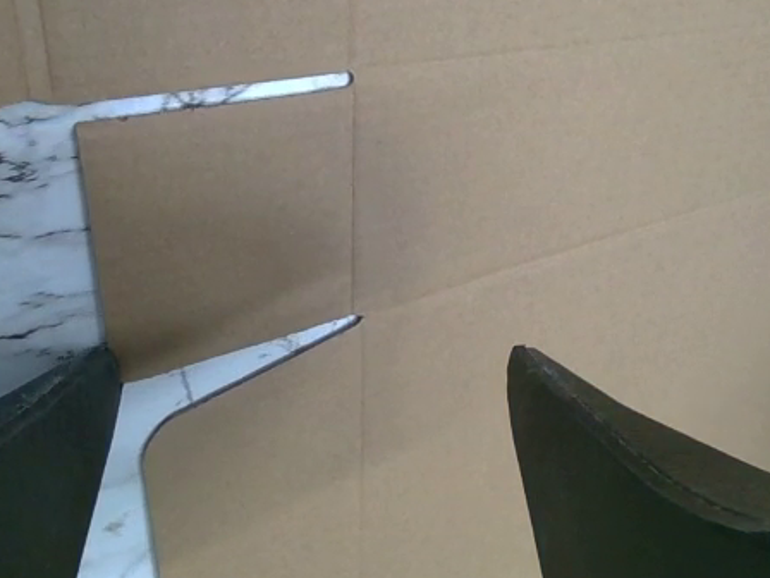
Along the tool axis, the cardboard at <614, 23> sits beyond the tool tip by 0.09 metres.
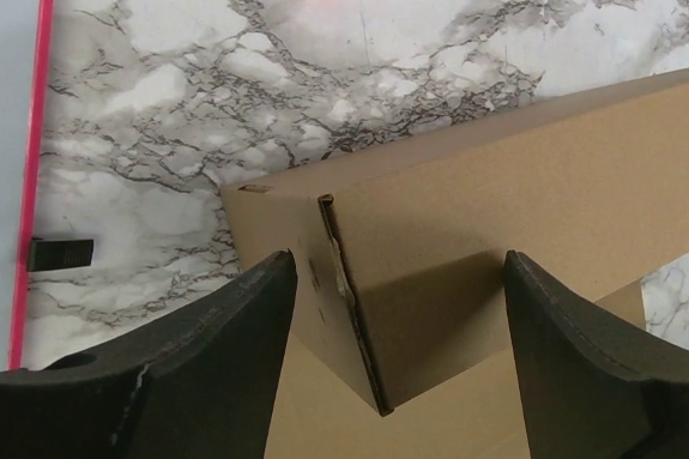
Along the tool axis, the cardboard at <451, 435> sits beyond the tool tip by 0.03 metres.
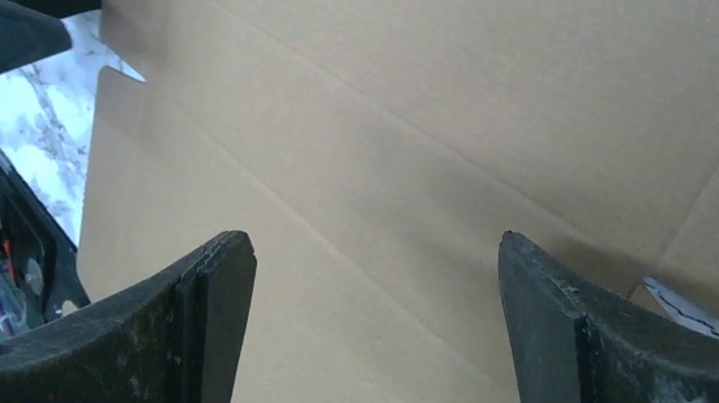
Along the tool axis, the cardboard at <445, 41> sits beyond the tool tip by 0.06 metres.
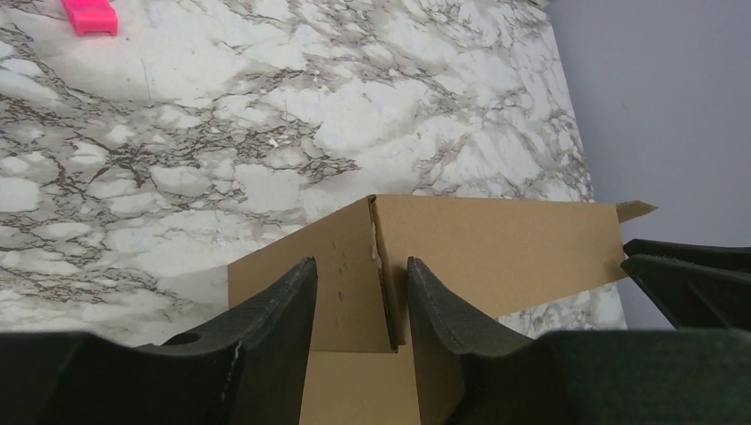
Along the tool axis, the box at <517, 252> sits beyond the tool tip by 0.03 metres.
